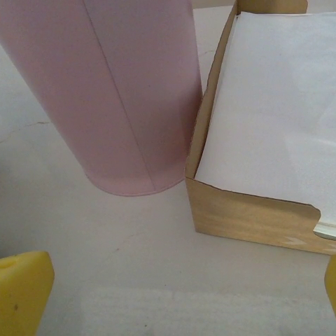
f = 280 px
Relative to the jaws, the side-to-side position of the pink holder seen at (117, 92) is 1.4 inches left.
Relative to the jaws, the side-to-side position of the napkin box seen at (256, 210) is 1.2 inches right.
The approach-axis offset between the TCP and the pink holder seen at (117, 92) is 2.5 inches.
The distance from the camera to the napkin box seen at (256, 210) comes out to 5.0 inches.
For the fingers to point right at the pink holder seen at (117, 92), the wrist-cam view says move up.
